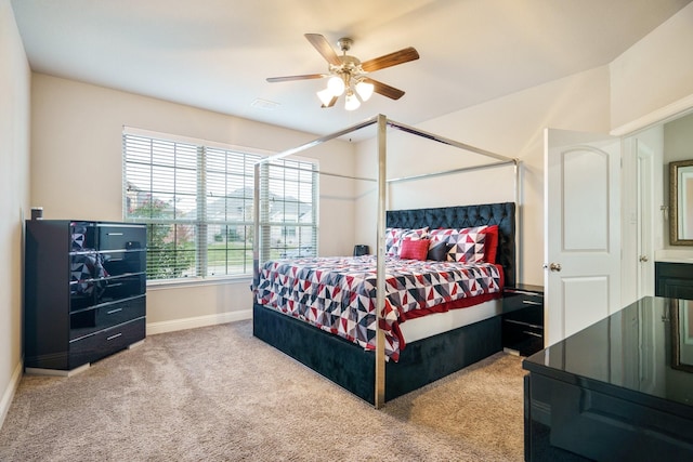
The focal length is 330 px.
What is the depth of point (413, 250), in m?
3.806
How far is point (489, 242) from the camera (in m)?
3.469
